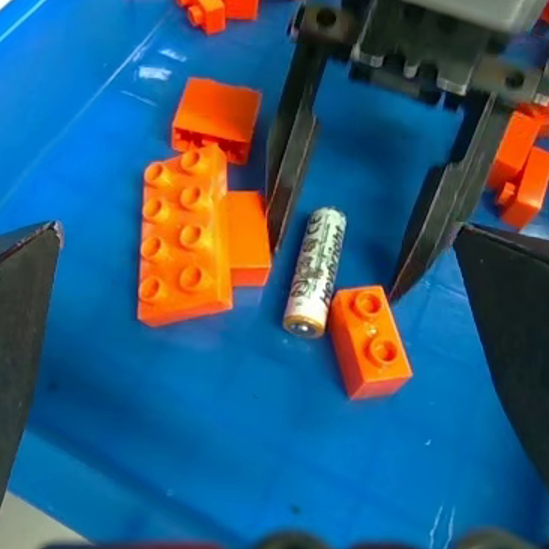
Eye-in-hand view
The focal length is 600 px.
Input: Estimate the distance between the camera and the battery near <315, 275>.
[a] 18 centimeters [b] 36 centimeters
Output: a
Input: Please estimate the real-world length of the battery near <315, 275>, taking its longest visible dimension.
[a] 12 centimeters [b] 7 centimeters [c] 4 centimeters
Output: c
